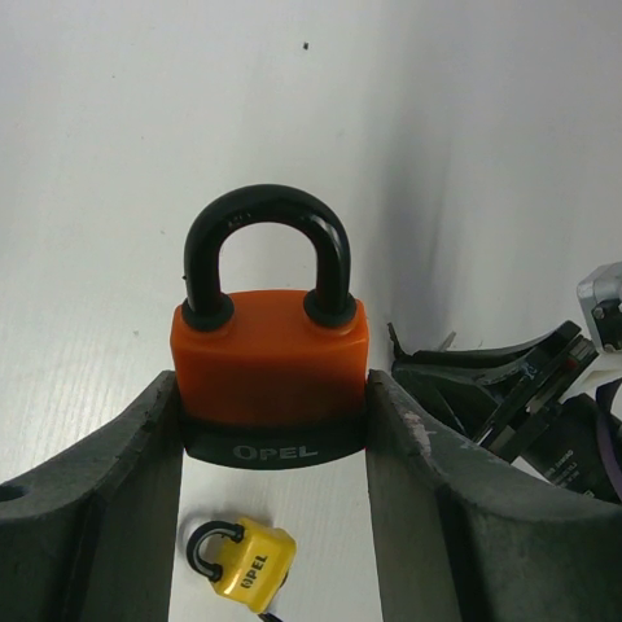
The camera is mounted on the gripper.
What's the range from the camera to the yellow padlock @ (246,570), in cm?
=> It's 33.1 cm away.
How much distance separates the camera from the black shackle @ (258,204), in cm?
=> Roughly 10.4 cm from the viewpoint.
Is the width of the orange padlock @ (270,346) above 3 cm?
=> yes
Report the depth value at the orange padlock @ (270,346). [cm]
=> Roughly 12.0 cm from the viewpoint.
